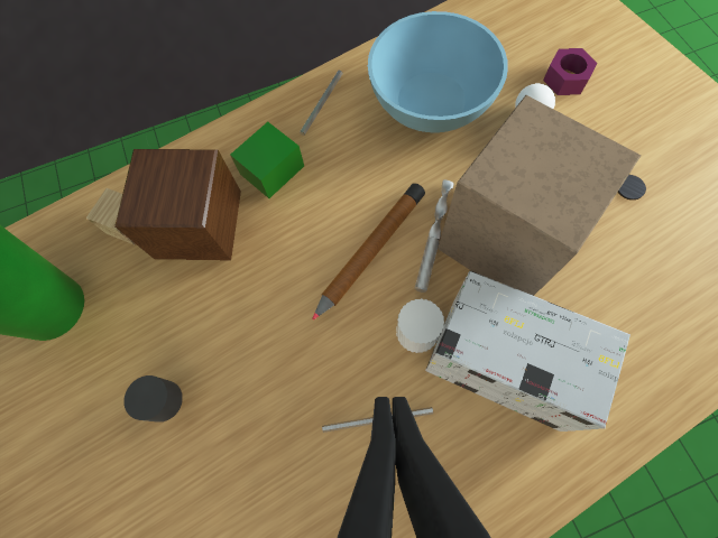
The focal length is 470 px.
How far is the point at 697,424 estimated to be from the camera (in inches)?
11.32

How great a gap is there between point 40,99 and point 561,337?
0.778 metres

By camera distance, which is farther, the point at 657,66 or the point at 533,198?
the point at 657,66

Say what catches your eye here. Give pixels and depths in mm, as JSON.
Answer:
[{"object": "box", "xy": [530, 355], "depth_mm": 245}, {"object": "cube", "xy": [180, 204], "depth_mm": 292}, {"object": "cap", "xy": [420, 325], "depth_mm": 286}, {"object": "cylinder", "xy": [153, 399], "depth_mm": 283}, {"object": "marker", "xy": [369, 249], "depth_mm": 325}]

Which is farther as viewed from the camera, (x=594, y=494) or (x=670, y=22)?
(x=670, y=22)

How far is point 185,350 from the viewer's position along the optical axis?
0.318m

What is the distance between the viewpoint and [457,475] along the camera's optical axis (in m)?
0.283

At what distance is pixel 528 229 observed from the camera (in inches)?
9.52

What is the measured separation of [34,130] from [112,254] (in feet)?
1.778

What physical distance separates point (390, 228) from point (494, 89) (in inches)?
5.21

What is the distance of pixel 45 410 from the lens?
0.307 meters

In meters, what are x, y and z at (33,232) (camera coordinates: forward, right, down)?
(0.355, -0.248, -0.028)

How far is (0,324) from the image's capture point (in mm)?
271

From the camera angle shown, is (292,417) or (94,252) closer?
(292,417)

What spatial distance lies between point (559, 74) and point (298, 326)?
28.0 cm

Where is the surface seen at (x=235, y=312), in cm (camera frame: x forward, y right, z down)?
(32.6, -8.7, 3.0)

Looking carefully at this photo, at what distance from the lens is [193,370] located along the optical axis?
31.2 cm

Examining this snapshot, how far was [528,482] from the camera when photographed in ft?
0.919
